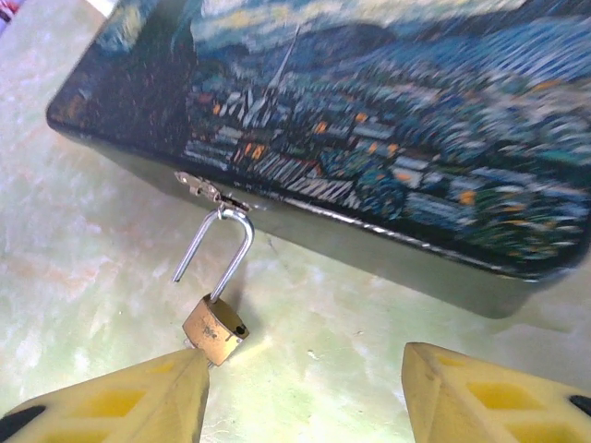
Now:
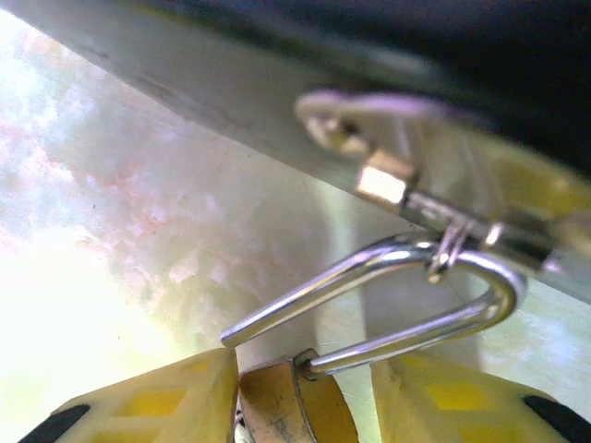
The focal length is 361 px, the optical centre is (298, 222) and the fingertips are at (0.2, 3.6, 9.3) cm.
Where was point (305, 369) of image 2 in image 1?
[209, 300]
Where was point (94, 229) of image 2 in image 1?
[111, 255]
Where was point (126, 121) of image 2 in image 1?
[134, 197]
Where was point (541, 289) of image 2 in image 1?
[311, 254]
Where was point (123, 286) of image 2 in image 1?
[127, 285]
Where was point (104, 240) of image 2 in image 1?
[117, 261]
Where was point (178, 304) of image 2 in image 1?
[156, 287]
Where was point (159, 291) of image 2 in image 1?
[146, 283]
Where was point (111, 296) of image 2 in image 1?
[119, 291]
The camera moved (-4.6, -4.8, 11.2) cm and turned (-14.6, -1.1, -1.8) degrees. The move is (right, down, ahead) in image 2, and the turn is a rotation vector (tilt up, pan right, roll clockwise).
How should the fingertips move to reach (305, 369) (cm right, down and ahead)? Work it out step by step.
Same point in image 1: (209, 300)
Lens distortion: small
Without the rotation = (209, 300) rotated by (14.6, 1.1, 1.8) degrees = (217, 204)
Disparity in y = 204 - 369 = -165 px
Pixels from centre = 204 - 222 = -18 px
Depth = (focal length * move down - pixels from centre * move ahead) / disparity = (361 * (-4.8) - (-18) * 11.2) / (-165) = (-1732.8 - (-201.6)) / (-165) = -1531.2 / (-165) = 9.3 cm
Right of the camera = (x - centre x) * depth / focal length = (305 - 298) * 9.3 / 361 = 0.2 cm
Down from the camera = (y - centre y) * depth / focal length = (369 - 222) * 9.3 / 361 = 3.8 cm
Offset = (right, down, depth) - fingertips = (0.2, 3.8, 9.3) - (0.2, 3.6, 9.3) = (0.0, 0.2, 0.0) cm
Between the fingers? yes
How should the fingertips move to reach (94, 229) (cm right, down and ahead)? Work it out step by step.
Same point in image 1: (111, 255)
Lens distortion: small
Without the rotation = (111, 255) rotated by (14.6, 1.1, 1.8) degrees = (118, 157)
Disparity in y = 157 - 229 = -72 px
Pixels from centre = 157 - 222 = -65 px
Depth = (focal length * move down - pixels from centre * move ahead) / disparity = (361 * (-4.8) - (-65) * 11.2) / (-72) = (-1732.8 - (-728)) / (-72) = -1004.8 / (-72) = 14.0 cm
Right of the camera = (x - centre x) * depth / focal length = (94 - 298) * 14.0 / 361 = -7.9 cm
Down from the camera = (y - centre y) * depth / focal length = (229 - 222) * 14.0 / 361 = 0.3 cm
Offset = (right, down, depth) - fingertips = (-7.9, 0.3, 14.0) - (0.2, 3.6, 9.3) = (-8.1, -3.3, 4.7) cm
Between the fingers? no
